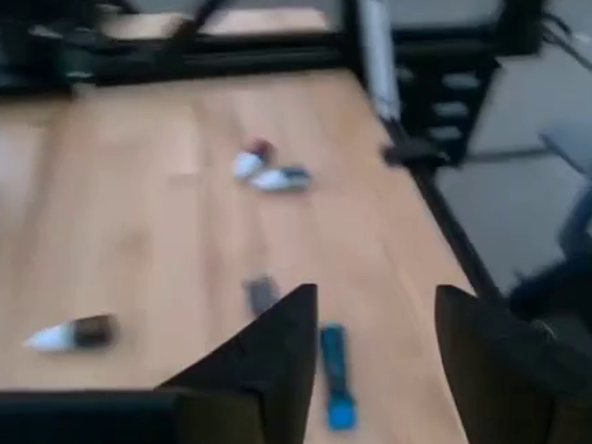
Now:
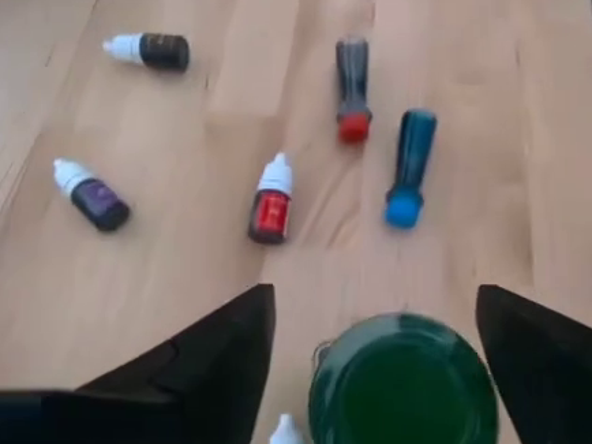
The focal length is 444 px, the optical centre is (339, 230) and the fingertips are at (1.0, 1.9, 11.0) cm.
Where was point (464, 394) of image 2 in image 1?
out of view
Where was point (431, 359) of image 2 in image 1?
out of view
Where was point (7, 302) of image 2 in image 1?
out of view
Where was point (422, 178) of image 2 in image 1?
[346, 381]
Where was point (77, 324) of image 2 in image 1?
out of view
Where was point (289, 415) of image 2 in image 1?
out of view
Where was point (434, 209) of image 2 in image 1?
[366, 404]
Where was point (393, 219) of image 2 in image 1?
[336, 424]
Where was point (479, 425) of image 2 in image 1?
out of view
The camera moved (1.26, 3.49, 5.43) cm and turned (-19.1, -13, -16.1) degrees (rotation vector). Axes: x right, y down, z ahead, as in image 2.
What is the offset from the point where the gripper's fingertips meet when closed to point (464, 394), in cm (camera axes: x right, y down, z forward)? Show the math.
Same point in image 1: out of view, so can't triangulate
Depth ≈ 10.2 cm
Right of the camera = (x - centre x) × depth / focal length = (464 - 339) × 10.2 / 444 = 2.9 cm
Down from the camera = (y - centre y) × depth / focal length = (394 - 230) × 10.2 / 444 = 3.8 cm
From the fingertips = (right, down, depth) - fingertips = (2.9, 3.8, 10.2) - (1.0, 1.9, 11.0) = (1.9, 1.9, -0.8) cm
Would the fingertips close on that exact spot? maybe
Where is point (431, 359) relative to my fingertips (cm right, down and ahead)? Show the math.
Same point in image 1: out of view, so can't triangulate
Depth ≈ 10.5 cm
Right of the camera = (x - centre x) × depth / focal length = (431 - 339) × 10.5 / 444 = 2.2 cm
Down from the camera = (y - centre y) × depth / focal length = (359 - 230) × 10.5 / 444 = 3.1 cm
From the fingertips = (right, down, depth) - fingertips = (2.2, 3.1, 10.5) - (1.0, 1.9, 11.0) = (1.2, 1.2, -0.5) cm
Would the fingertips close on that exact spot? yes
